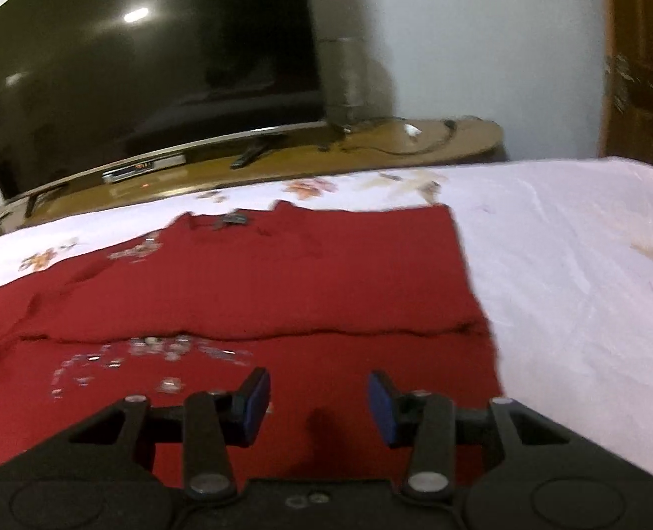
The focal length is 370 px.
Question: What's the distance from my viewpoint to the point at column 552, row 131 (centimetres)? Number only.
Answer: 109.4

Question: Depth of the point at column 516, row 61 from the viewer (centimetres)? Number only.
Answer: 98.3

Question: How far does the camera sit from the point at column 371, row 447 (centimetres)? Number only.
Answer: 17.0

Question: How far back from the lens is the point at column 494, row 110 (centimetres)? Number only.
Answer: 108.6

Question: Which is nearer to the camera, would you say: the point at column 262, row 381 or the point at column 72, row 138?
Answer: point at column 262, row 381

